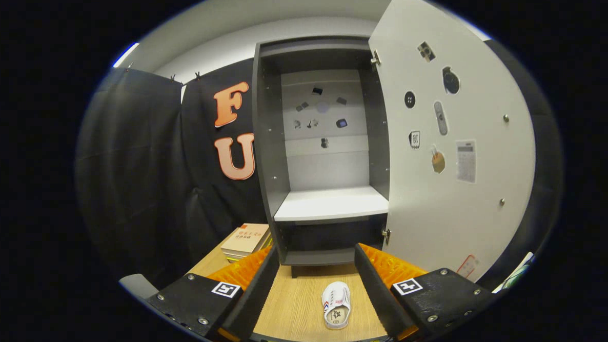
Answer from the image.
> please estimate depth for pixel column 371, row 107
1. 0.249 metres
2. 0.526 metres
2
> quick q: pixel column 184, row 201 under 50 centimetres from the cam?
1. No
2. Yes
1
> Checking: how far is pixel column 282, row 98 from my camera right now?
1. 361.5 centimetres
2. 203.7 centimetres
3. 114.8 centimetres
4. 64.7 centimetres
4
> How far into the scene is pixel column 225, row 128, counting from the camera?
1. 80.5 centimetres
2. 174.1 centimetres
1
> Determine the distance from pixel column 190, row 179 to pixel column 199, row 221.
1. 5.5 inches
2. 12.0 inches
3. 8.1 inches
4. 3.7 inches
2
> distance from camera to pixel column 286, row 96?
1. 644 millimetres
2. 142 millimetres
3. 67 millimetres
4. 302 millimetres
1
